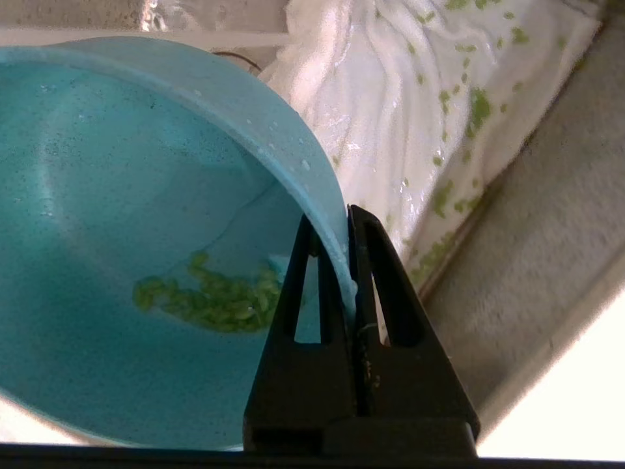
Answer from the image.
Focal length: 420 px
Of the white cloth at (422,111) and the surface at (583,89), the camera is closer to the surface at (583,89).
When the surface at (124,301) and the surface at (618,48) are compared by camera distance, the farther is the surface at (618,48).
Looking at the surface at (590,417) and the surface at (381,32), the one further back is the surface at (381,32).
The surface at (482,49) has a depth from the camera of 344 mm.
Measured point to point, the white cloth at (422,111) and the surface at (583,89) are 119 mm apart.
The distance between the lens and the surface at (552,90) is 340 mm.
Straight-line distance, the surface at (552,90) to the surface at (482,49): 65 mm.
